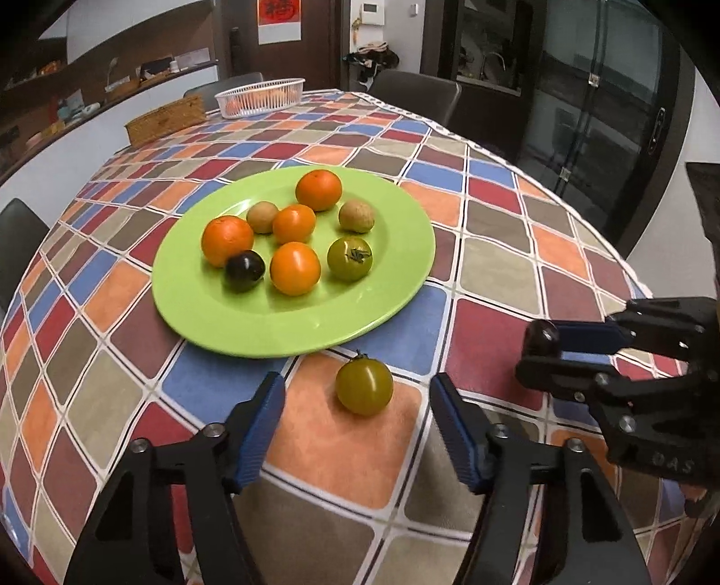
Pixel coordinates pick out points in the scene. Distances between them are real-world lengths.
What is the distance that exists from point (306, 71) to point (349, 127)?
1.973 metres

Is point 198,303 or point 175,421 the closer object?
point 175,421

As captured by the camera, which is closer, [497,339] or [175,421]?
[175,421]

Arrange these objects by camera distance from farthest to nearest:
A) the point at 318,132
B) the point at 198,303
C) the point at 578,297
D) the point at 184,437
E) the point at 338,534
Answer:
the point at 318,132 → the point at 578,297 → the point at 198,303 → the point at 184,437 → the point at 338,534

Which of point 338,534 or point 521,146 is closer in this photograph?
point 338,534

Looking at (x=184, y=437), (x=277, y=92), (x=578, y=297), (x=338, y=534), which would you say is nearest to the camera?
(x=338, y=534)

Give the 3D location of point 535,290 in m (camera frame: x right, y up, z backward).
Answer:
(0.144, 0.013, -0.190)

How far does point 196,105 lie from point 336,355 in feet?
2.780

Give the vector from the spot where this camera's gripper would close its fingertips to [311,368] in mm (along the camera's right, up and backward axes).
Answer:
(-25, 1, -17)

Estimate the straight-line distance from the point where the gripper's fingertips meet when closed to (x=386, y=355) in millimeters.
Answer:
29

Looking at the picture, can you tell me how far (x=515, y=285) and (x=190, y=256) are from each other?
25.4 cm

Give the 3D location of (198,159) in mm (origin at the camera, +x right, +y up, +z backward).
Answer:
(-265, 244, -360)

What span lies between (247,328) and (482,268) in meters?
0.175

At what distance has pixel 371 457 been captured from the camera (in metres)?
0.118

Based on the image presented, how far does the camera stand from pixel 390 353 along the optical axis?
15.5 centimetres

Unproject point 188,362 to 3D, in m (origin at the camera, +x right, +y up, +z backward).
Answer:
(-0.103, -0.035, -0.145)

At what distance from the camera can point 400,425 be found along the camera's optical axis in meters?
0.129

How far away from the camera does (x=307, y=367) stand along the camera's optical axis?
147 millimetres

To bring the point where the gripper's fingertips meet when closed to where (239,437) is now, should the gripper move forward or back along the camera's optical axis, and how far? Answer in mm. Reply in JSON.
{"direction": "back", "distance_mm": 58}

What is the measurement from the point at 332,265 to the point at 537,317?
0.500 feet

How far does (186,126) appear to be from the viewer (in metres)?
0.565

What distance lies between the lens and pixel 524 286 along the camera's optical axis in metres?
0.191

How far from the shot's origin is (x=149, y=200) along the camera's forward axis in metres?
0.283

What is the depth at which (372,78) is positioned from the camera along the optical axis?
1.483 meters

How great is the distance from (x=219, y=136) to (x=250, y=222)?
0.428 m

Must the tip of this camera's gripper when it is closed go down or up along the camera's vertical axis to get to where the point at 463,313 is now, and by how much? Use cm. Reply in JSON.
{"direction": "up", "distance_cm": 3.0}

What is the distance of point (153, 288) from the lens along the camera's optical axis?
0.154m
